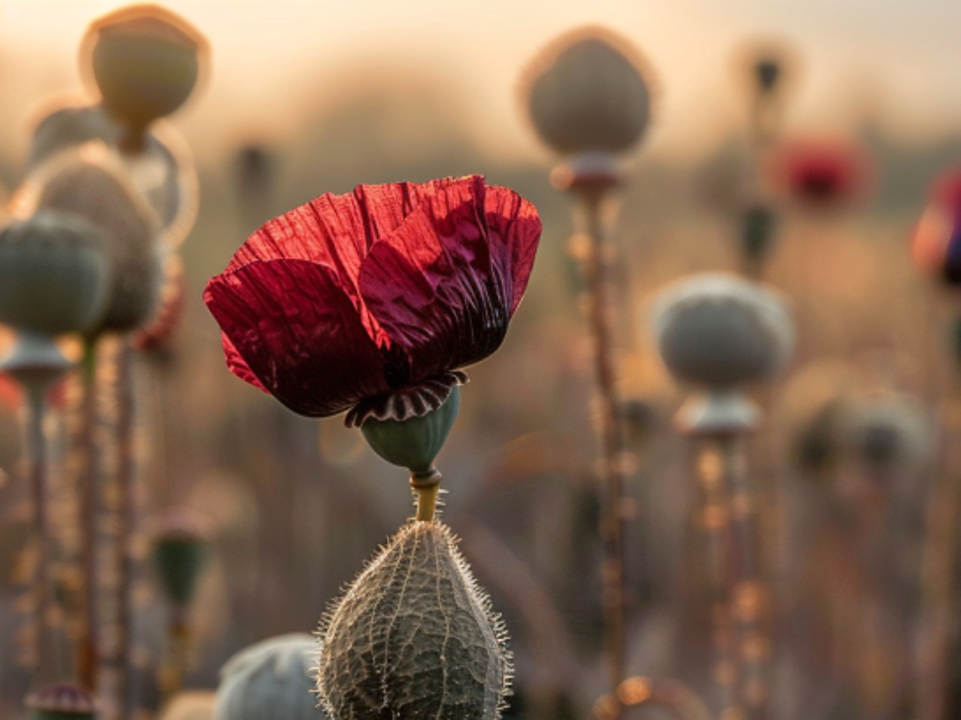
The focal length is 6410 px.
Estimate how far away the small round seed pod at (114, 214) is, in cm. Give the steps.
Edge pixels: (57, 153), (151, 319)
True size ≈ 3.0 cm
Apparent size = √((151 − 57)² + (319 − 153)²) = 191 px
Distance = focal length × true size / apparent size = 6410 × 3.0 / 191 = 100.7 cm
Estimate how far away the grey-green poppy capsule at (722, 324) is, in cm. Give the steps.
Edge pixels: (651, 333), (794, 333)
True size ≈ 3.2 cm
Apparent size = 794 − 651 = 143 px
Distance = focal length × true size / apparent size = 6410 × 3.2 / 143 = 143.4 cm
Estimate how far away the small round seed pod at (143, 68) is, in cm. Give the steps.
Edge pixels: (101, 104), (199, 32)
True size ≈ 2.0 cm
Apparent size = √((199 − 101)² + (104 − 32)²) = 122 px
Distance = focal length × true size / apparent size = 6410 × 2.0 / 122 = 105.1 cm
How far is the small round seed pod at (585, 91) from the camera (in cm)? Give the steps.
Edge pixels: (520, 92), (651, 92)
True size ≈ 2.6 cm
Apparent size = 651 − 520 = 131 px
Distance = focal length × true size / apparent size = 6410 × 2.6 / 131 = 127.2 cm
